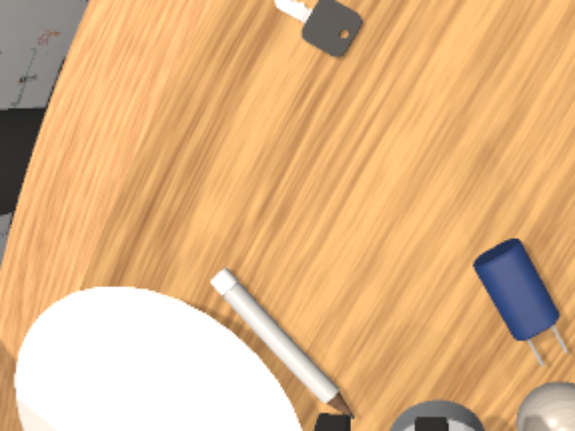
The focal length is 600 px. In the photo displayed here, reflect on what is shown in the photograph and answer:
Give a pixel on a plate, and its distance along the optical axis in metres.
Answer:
(155,417), 0.310 metres

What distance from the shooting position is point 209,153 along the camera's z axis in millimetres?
279

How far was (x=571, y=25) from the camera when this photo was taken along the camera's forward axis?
0.762 ft

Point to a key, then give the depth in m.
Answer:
(323, 23), 0.254 m

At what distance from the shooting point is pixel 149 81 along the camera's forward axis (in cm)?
28.2

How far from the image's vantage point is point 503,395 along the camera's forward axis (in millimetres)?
270

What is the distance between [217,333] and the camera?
27.6 cm

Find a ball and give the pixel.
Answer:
(557,421)

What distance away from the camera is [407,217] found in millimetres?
264

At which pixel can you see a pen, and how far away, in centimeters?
[279, 341], 27.8 centimeters

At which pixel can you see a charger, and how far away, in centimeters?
(517, 291), 24.0 centimeters
